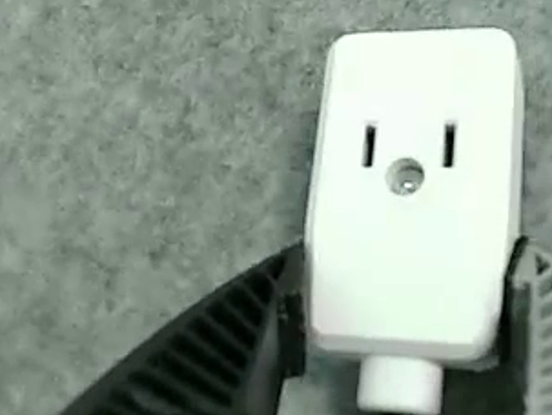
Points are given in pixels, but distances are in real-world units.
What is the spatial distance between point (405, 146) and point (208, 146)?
4.8cm

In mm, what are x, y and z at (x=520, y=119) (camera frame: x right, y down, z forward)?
(36, -13, 120)

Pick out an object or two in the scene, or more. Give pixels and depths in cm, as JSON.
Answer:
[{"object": "white outlet socket", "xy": [414, 192], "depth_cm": 12.0}]

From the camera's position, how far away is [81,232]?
16.3cm

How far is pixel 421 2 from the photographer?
0.144 meters

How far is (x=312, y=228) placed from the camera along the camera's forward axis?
12.3 cm

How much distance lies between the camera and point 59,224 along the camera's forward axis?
166mm

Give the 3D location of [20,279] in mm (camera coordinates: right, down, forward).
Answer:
(-49, 14, 166)

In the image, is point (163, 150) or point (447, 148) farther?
point (163, 150)

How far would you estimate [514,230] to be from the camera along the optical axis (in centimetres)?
11.5

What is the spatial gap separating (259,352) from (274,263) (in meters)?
0.018

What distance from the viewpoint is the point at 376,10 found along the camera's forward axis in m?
0.147

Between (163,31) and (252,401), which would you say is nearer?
(252,401)

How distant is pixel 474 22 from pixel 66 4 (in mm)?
92

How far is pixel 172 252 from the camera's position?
15.3cm

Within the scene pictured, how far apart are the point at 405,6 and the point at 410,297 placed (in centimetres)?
5.8

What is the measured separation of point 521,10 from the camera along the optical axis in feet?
0.443

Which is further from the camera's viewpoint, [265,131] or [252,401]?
[265,131]
